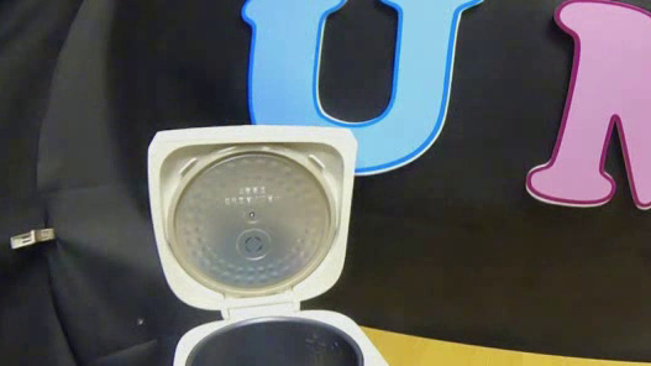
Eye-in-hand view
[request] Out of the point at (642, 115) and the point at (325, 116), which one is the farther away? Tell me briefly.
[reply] I think the point at (325, 116).
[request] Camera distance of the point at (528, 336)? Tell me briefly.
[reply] That's 0.52 m.
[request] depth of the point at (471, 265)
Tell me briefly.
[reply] Roughly 0.52 m.
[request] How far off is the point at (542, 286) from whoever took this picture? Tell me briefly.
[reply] Around 0.48 m.
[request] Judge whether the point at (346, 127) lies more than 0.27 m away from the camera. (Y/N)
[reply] Y.
